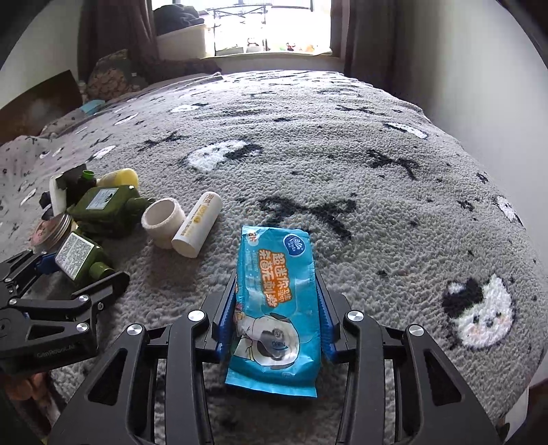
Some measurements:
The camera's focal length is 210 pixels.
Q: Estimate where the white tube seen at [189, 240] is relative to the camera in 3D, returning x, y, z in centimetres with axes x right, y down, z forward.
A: (-5.4, 0.9, 12.8)
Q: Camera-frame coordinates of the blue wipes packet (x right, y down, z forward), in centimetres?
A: (0.1, 5.5, 8.0)
